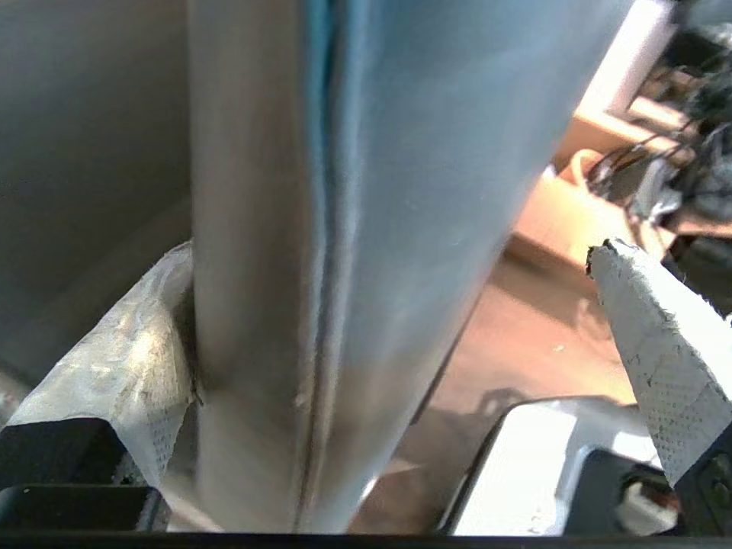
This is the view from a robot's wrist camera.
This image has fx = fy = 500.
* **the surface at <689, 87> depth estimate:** 1151 millimetres
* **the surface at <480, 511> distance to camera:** 508 millimetres
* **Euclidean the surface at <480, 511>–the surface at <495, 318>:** 538 millimetres
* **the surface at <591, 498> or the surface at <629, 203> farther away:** The surface at <629, 203>
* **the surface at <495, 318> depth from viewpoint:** 1003 millimetres
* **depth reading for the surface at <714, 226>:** 844 millimetres
